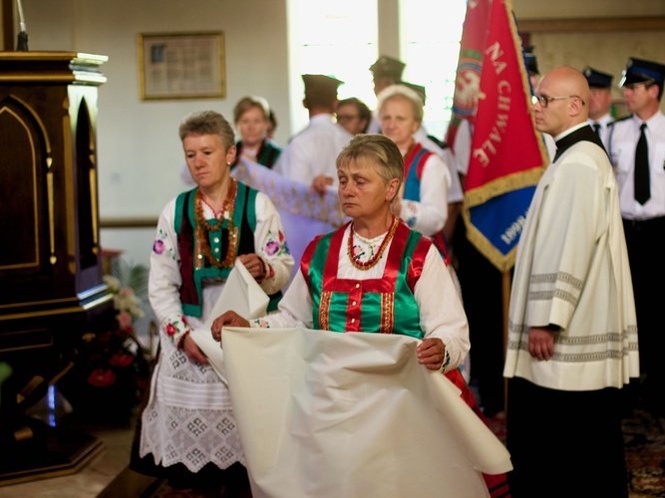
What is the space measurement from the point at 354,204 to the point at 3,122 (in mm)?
1766

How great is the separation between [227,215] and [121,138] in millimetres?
5196

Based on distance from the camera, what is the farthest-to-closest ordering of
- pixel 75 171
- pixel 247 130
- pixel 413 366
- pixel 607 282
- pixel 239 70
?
pixel 239 70 > pixel 247 130 > pixel 75 171 > pixel 607 282 > pixel 413 366

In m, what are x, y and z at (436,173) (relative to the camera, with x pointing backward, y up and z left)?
(-4.47, 0.35, -0.48)

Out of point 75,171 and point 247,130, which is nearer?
point 75,171

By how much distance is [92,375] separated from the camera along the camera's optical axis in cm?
495

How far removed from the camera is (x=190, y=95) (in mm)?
8373

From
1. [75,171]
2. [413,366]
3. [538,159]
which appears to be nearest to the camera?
[413,366]

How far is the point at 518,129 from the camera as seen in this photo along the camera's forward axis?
491cm

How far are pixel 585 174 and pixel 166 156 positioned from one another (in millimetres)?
5603

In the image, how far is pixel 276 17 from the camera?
27.4 ft

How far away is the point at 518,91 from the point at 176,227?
218cm

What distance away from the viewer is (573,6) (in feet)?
26.0

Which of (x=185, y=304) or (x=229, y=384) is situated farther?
(x=185, y=304)

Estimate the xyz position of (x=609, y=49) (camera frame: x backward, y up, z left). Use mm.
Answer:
(-7836, 1619, -2245)

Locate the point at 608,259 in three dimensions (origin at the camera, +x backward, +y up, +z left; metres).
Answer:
(-3.46, -0.04, -0.99)

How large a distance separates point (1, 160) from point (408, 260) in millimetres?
1899

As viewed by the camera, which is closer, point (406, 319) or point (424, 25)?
point (406, 319)

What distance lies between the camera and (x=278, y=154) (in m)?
6.23

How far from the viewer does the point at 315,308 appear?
2977 millimetres

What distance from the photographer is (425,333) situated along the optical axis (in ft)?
9.48

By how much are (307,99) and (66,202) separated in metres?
2.11

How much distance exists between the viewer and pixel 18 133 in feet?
12.9
